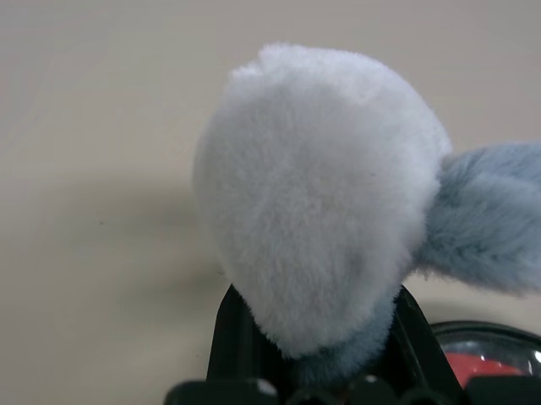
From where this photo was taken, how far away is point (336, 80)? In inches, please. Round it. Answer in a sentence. The camera sees point (336, 80) at a depth of 3 inches.
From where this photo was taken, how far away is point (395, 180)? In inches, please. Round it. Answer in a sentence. The camera sees point (395, 180) at a depth of 2 inches.
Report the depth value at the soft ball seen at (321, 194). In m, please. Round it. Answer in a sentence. In camera coordinates, the soft ball seen at (321, 194) has a depth of 0.06 metres.
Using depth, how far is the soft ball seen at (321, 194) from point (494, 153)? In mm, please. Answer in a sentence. Going straight from the soft ball seen at (321, 194) to point (494, 153) covers 33 millimetres.
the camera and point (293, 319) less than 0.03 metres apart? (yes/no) No
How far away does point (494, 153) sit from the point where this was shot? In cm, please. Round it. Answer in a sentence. The estimated depth of point (494, 153) from the camera is 6 centimetres.
